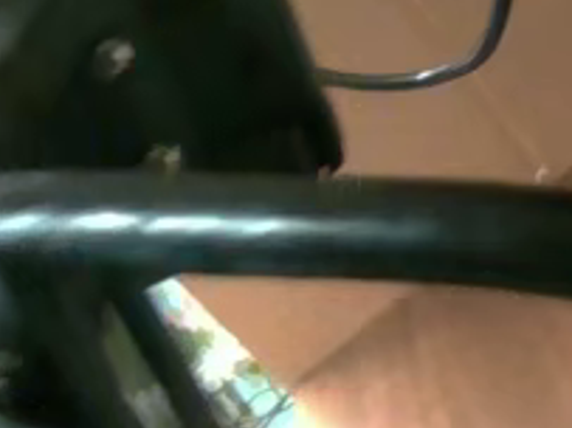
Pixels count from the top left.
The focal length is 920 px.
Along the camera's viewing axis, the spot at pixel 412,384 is 36.2 inches out.
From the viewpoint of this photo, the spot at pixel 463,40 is 38.1 inches away.
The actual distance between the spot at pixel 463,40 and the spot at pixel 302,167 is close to 32.0 inches.
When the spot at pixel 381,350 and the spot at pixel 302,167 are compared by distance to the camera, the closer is the spot at pixel 302,167.
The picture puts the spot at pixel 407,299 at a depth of 42.4 inches.
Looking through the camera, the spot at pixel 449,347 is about 36.3 inches away.
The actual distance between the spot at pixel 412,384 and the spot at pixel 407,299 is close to 6.9 inches.
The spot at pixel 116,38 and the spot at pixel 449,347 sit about 31.2 inches from each other.
